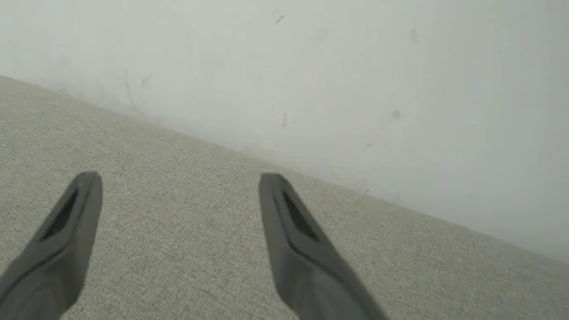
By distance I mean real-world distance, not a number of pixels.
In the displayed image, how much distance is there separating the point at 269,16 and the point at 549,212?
0.367 metres

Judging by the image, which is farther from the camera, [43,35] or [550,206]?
[43,35]

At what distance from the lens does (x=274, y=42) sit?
20.11 inches

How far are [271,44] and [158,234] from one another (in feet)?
0.975

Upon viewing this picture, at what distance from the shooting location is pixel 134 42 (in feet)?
1.904

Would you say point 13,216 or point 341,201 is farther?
point 341,201

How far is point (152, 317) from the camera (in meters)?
0.250

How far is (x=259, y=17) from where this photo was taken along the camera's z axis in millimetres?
500

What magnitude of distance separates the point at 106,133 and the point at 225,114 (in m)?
0.193

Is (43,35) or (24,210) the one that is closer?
(24,210)

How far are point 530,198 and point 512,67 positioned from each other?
0.148 meters

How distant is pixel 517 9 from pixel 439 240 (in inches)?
8.68

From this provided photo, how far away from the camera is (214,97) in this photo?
58.2 centimetres

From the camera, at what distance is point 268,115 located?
22.27 inches

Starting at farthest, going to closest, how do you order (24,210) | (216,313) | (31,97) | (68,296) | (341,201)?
(31,97)
(341,201)
(24,210)
(216,313)
(68,296)

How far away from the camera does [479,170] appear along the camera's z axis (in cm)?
51.1

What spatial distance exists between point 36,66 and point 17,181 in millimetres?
462

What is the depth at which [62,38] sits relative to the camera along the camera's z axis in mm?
626

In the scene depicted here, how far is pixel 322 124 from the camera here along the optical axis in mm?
547

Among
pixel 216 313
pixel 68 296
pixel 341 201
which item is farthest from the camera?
pixel 341 201

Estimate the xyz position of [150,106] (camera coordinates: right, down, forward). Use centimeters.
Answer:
(-21.1, -8.3, 63.1)

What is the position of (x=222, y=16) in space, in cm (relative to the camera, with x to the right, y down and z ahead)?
(-7.7, -18.3, 51.5)

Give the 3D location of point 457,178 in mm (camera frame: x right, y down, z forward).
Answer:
(189, 19, 524)
